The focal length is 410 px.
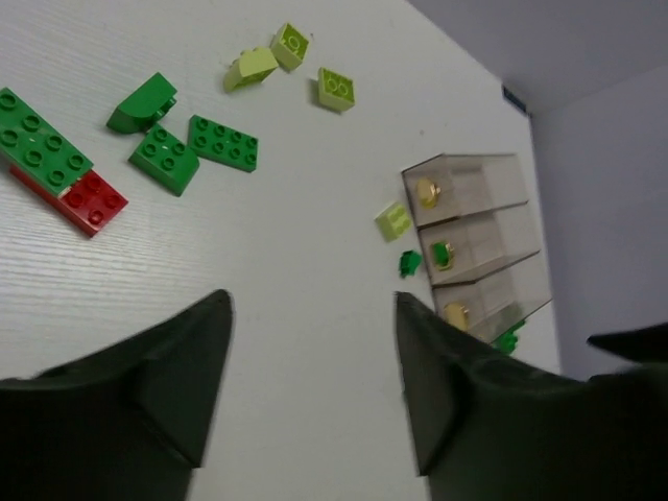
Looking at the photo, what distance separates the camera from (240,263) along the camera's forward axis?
362 mm

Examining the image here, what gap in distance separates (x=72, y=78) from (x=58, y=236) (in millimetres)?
119

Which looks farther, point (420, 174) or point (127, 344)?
point (420, 174)

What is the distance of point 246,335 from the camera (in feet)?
1.161

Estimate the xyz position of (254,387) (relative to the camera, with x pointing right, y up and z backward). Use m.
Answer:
(-0.062, -0.114, -0.350)

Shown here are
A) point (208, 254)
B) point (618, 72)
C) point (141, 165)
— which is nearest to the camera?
point (141, 165)

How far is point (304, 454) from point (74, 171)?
0.296m

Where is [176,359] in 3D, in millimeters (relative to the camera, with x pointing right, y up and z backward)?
(-35, -25, -97)

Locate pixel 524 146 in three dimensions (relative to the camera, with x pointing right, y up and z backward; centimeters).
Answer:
(40.1, 21.8, -82.4)

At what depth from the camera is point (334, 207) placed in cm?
44.8

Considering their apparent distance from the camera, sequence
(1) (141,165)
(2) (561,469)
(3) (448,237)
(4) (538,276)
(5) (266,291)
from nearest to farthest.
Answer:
(2) (561,469) < (1) (141,165) < (5) (266,291) < (3) (448,237) < (4) (538,276)

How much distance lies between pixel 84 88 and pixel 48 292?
15.3 cm

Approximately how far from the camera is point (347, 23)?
518mm

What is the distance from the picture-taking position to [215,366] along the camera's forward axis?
131 millimetres

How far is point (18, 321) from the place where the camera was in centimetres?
25.3

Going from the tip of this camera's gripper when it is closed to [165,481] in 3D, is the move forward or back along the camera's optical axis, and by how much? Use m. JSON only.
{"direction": "back", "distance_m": 0.058}

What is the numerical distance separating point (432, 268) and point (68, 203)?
15.97 inches

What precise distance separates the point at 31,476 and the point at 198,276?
0.288 metres

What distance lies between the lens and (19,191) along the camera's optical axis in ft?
0.870

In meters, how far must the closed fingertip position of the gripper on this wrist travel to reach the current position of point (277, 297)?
0.236

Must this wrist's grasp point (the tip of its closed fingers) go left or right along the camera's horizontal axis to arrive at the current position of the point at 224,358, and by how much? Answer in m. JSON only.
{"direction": "left", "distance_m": 0.029}

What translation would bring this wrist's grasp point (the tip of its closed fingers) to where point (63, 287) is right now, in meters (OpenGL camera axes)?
(-0.171, -0.005, -0.122)

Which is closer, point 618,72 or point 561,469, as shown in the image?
point 561,469

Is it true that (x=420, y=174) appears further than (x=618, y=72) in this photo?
No

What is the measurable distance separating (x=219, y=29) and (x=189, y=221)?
0.195 m

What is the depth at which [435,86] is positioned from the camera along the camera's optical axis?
2.084 feet

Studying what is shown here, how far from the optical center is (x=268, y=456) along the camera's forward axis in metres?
0.348
